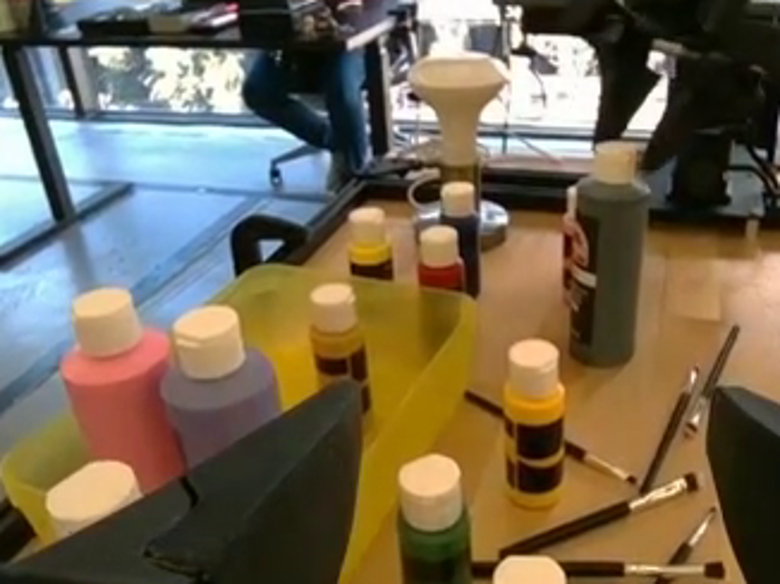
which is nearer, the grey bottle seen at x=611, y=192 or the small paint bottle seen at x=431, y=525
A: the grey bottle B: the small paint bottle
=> B
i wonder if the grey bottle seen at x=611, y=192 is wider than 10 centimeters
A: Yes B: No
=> B
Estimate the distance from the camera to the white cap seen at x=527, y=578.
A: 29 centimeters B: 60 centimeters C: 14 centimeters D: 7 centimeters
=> A
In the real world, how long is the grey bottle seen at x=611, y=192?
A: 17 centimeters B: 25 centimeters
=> A
